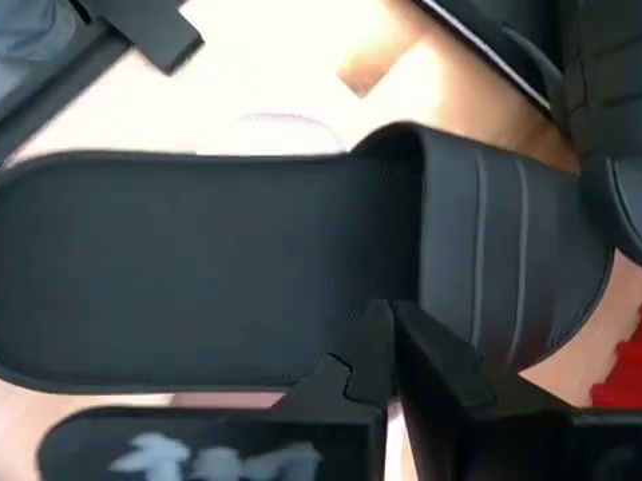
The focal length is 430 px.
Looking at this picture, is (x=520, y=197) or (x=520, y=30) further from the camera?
(x=520, y=30)

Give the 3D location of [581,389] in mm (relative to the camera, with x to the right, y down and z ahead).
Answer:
(156, 89, 247)

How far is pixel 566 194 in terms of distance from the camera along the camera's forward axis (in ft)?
0.584

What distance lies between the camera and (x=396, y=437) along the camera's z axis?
0.220m

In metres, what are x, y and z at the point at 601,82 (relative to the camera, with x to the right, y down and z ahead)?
(0.124, -0.070, 0.182)

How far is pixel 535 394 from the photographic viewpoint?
5.9 centimetres

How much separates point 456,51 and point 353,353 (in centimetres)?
21.6

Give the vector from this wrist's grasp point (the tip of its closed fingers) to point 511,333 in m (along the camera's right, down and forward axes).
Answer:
(0.048, 0.013, 0.035)

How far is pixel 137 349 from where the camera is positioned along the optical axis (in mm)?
173

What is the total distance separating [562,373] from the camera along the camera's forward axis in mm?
245

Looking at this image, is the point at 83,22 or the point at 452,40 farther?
the point at 452,40

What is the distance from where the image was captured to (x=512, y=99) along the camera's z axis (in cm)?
24.3

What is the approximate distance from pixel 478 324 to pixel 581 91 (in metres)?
0.133

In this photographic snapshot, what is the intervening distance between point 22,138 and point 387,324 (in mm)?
183

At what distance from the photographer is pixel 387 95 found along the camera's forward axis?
0.226 metres

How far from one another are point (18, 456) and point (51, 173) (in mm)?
118

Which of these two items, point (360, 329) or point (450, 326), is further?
point (450, 326)

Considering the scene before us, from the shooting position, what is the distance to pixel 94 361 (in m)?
0.173

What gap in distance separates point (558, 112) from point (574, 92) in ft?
0.068

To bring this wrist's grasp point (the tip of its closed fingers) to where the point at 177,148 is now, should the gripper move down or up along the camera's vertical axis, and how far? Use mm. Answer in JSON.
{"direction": "up", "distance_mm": 61}

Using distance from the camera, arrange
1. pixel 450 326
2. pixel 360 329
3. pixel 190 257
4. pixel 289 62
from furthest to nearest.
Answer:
1. pixel 289 62
2. pixel 190 257
3. pixel 450 326
4. pixel 360 329

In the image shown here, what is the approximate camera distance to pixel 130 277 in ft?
0.571

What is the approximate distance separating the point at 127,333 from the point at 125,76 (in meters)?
0.113

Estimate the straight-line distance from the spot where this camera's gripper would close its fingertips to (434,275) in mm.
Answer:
28

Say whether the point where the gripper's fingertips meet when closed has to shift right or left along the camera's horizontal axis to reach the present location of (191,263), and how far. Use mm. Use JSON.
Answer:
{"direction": "left", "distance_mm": 69}

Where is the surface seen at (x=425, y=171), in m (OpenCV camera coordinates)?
(0.033, -0.022, 0.135)

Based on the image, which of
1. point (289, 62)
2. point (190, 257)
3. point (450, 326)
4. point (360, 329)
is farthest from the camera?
point (289, 62)
